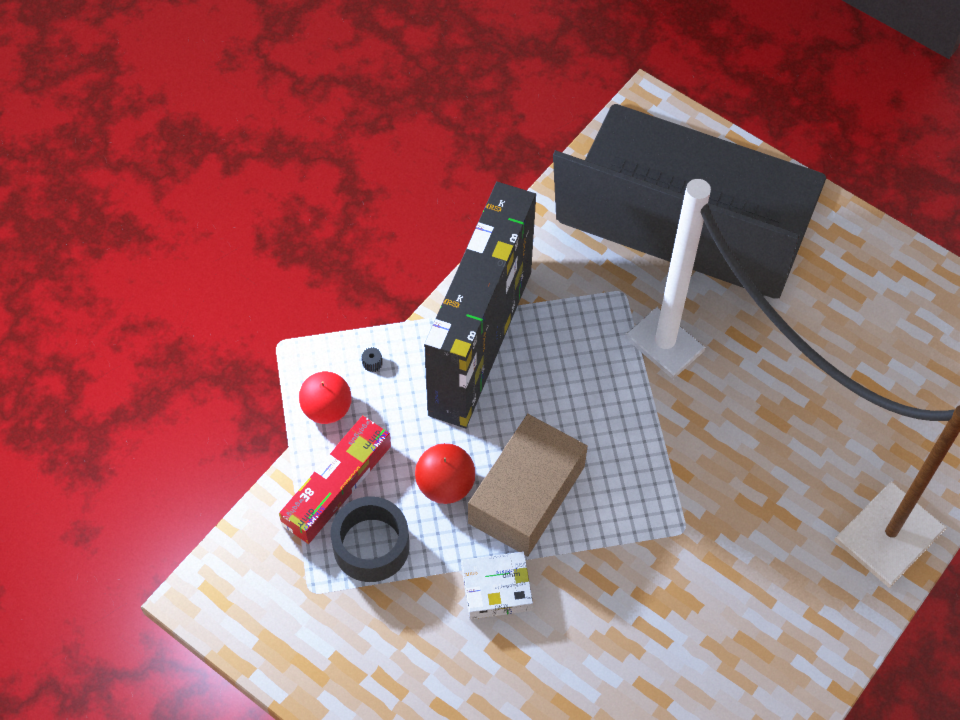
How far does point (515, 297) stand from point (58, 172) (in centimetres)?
129.1

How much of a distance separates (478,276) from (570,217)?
0.983 ft

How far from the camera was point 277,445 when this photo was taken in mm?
2852

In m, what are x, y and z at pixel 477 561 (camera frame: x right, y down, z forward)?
(-0.003, 0.261, 2.061)

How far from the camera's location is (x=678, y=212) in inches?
84.76

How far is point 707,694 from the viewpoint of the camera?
200.6 cm

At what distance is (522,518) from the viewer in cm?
204.7

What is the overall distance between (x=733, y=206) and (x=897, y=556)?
0.580 m

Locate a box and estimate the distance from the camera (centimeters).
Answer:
(527, 484), 207.1 centimeters

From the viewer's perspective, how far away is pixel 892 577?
6.785 feet

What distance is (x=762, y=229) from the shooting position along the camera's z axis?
2.097 meters

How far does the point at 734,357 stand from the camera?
7.361ft

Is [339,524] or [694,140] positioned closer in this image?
[339,524]

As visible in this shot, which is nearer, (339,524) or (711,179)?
(339,524)

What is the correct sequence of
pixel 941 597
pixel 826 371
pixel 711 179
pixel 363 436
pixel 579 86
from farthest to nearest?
1. pixel 579 86
2. pixel 941 597
3. pixel 711 179
4. pixel 363 436
5. pixel 826 371

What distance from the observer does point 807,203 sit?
7.736 ft

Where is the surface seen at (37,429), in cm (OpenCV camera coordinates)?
(-79.6, 12.5, 286.4)

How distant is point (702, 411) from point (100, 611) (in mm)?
1129
